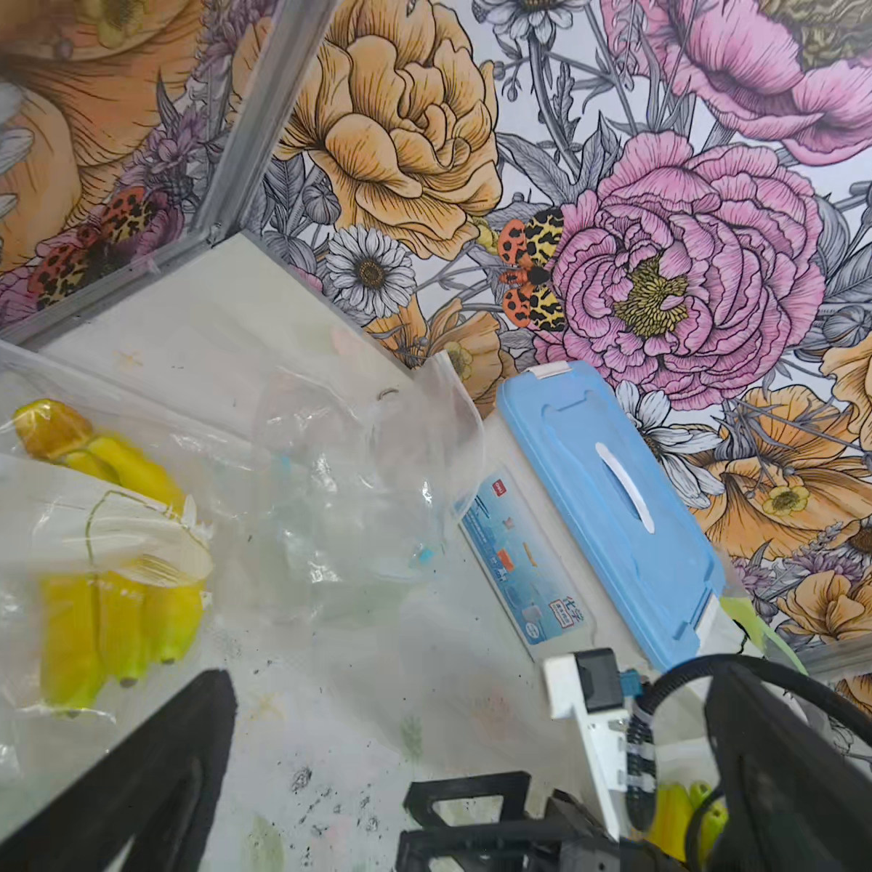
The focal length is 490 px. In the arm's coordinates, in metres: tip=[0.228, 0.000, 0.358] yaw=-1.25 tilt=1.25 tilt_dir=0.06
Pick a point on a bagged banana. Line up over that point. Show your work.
Bagged banana: at (110, 612)
Spot straight below the gripper: (138, 804)
Gap right in the picture ≈ -0.059 m
Gap up in the picture ≈ 0.085 m
Picture right, in the arm's axes = (cos(yaw), sin(yaw)) = (cos(-1.25), sin(-1.25)) = (0.315, -0.949)
Picture up, in the arm's axes = (-sin(yaw), cos(yaw)) = (0.949, 0.315)
Move = gap right * picture right + gap up * picture up = -0.059 * (0.315, -0.949) + 0.085 * (0.949, 0.315) = (0.062, 0.083) m
Goal = tip + move = (0.228, 0.000) + (0.062, 0.083) = (0.290, 0.083) m
Length of the move = sqrt(0.062^2 + 0.083^2) = 0.104 m
Already lined up (within 0.02 m)? 0.104 >= 0.02, so no
